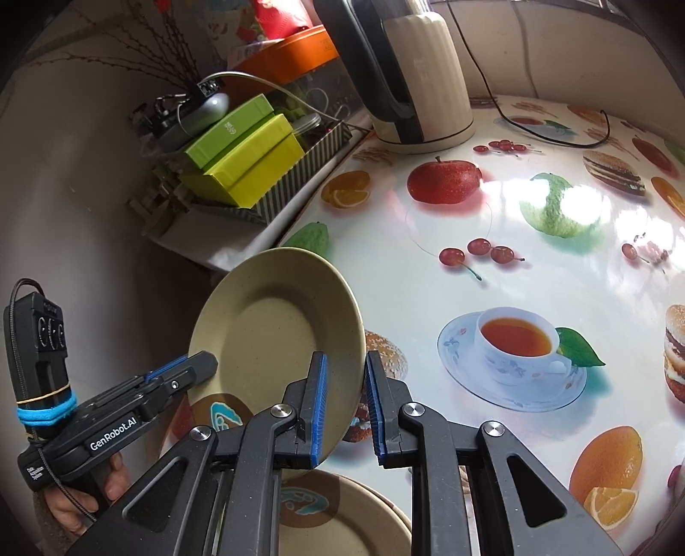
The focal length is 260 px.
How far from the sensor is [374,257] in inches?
9.04

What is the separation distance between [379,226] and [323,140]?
0.693 feet

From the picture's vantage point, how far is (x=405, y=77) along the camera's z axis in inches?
8.13

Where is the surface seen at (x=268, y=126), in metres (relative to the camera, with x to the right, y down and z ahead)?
(-0.108, -0.243, 0.323)

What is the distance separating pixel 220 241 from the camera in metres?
0.39

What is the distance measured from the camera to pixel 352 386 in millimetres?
112

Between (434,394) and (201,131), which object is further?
(201,131)

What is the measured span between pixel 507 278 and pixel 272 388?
0.18m

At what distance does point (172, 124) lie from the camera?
28.9 centimetres

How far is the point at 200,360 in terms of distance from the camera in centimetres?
15.8

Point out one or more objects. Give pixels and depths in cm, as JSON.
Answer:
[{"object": "table", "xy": [534, 273], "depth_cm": 15.7}]

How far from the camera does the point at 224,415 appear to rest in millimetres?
144

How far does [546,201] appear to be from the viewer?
179mm

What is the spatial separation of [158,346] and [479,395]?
1.06 m

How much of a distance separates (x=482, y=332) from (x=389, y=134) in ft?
0.86

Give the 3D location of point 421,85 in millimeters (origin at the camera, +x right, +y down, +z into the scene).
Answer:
(86, -224, 213)

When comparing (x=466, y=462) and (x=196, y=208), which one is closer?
(x=466, y=462)
